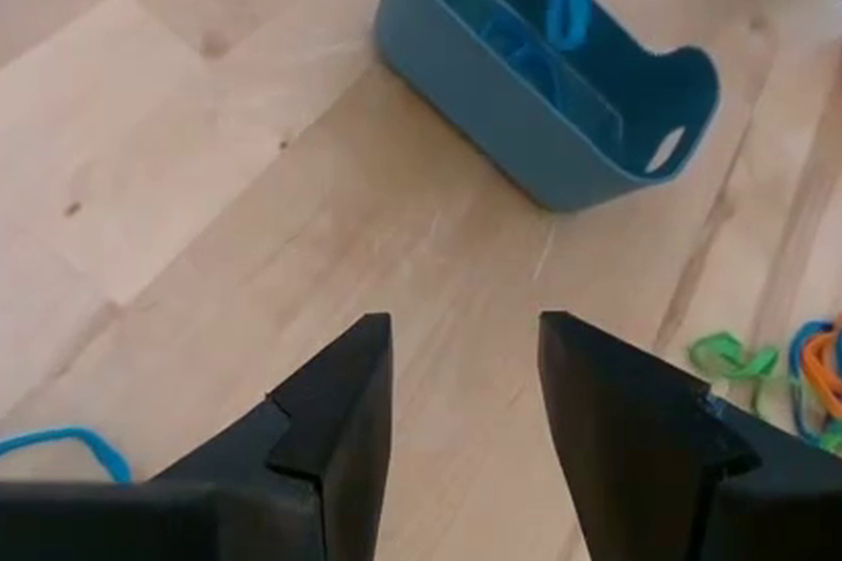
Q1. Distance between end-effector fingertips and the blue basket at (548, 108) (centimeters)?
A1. 17.2 cm

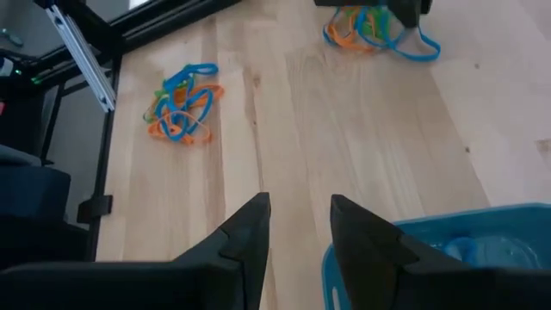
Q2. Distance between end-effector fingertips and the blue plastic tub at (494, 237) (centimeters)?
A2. 18.2 cm

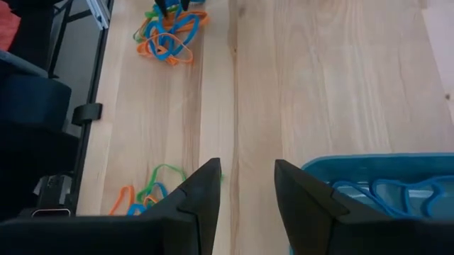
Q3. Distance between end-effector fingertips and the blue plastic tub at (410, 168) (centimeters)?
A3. 13.3 cm

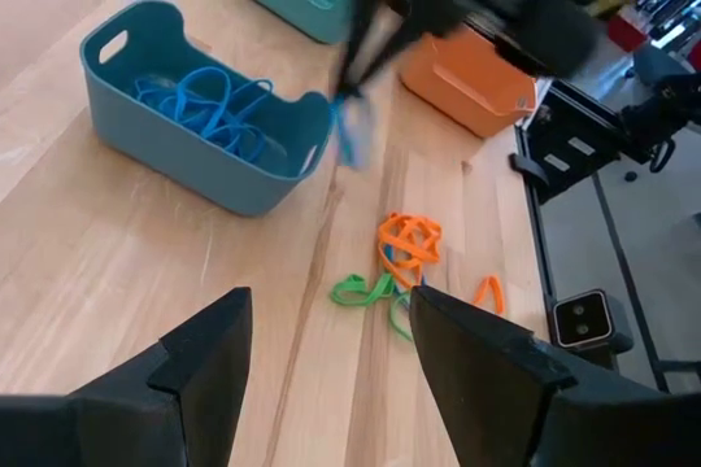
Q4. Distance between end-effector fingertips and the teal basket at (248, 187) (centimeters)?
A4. 16.2 cm

